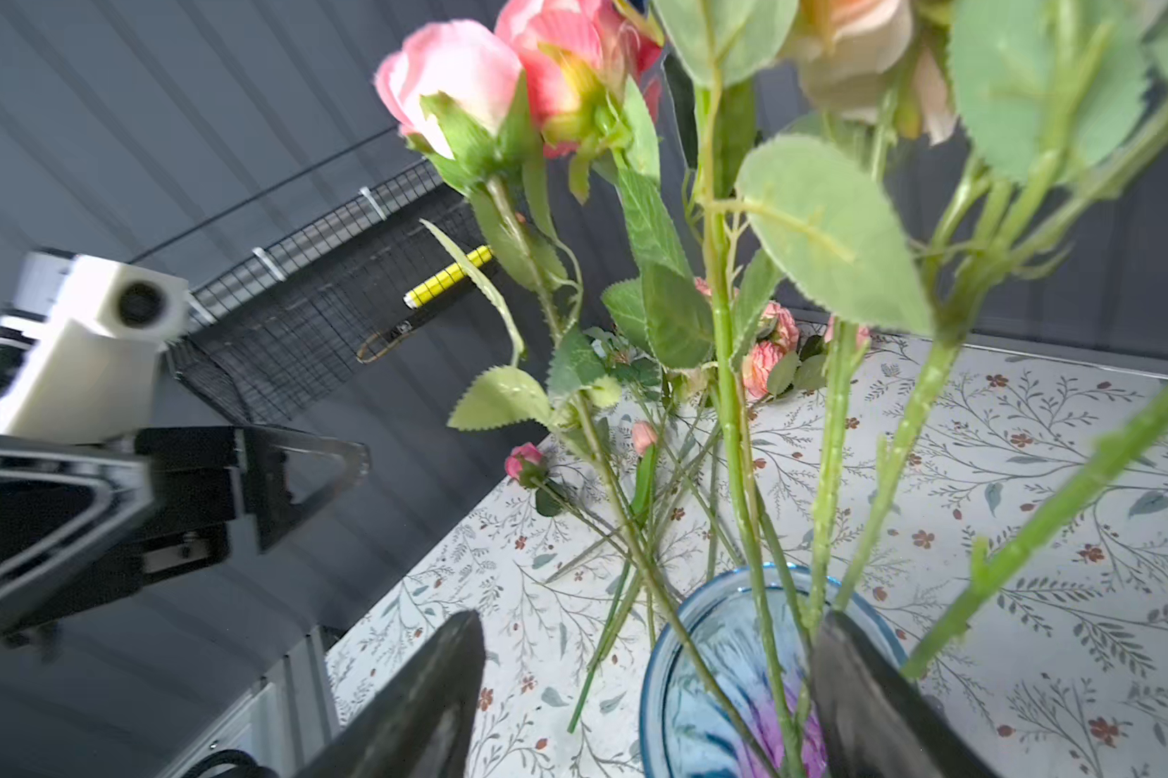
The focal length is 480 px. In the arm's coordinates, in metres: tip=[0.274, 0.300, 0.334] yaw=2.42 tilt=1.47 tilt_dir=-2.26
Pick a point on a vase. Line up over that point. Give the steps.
Vase: at (698, 761)
Where the gripper would land: below the image
Offset right in the image ≈ -0.026 m
Offset up in the image ≈ 0.025 m
Image right, in the arm's axes = (cos(yaw), sin(yaw)) = (cos(2.42), sin(2.42)) = (-0.751, 0.661)
Image up, in the arm's axes = (-sin(yaw), cos(yaw)) = (-0.661, -0.751)
Move = offset right × image right + offset up × image up = -0.026 × (-0.751, 0.661) + 0.025 × (-0.661, -0.751) = (0.003, -0.036) m
New position = tip + move = (0.274, 0.300) + (0.003, -0.036) = (0.277, 0.264) m
Distance to move = √(0.003² + (-0.036)²) = 0.036 m
Lined up before the move (within 0.02 m)? 0.036 ≥ 0.02, so no
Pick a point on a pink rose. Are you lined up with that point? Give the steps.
Pink rose: at (454, 60)
Where the gripper would land: below the image
Offset right in the image ≈ -0.032 m
Offset up in the image ≈ 0.158 m
Image right, in the arm's axes = (cos(yaw), sin(yaw)) = (cos(2.42), sin(2.42)) = (-0.751, 0.661)
Image up, in the arm's axes = (-sin(yaw), cos(yaw)) = (-0.661, -0.751)
Move = offset right × image right + offset up × image up = -0.032 × (-0.751, 0.661) + 0.158 × (-0.661, -0.751) = (-0.080, -0.140) m
New position = tip + move = (0.274, 0.300) + (-0.080, -0.140) = (0.194, 0.160) m
Distance to move = √((-0.080)² + (-0.140)²) = 0.161 m
Lined up (within 0.02 m)? 0.161 ≥ 0.02, so no
